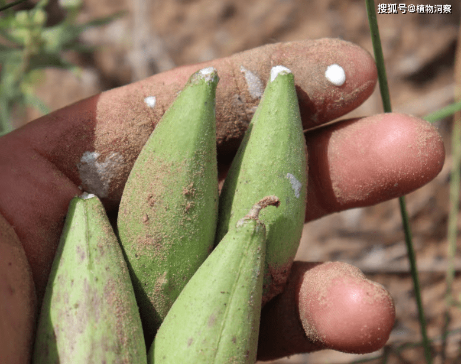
Question: I'm about to grab the elongated green pod at x=172, y=200. How wide is it in cm? Roughly is fine. Number only.
Answer: 2

Question: distance camera the elongated green pod at x=172, y=200
(Unit: cm) Roughly is fine. Number only.
Answer: 15

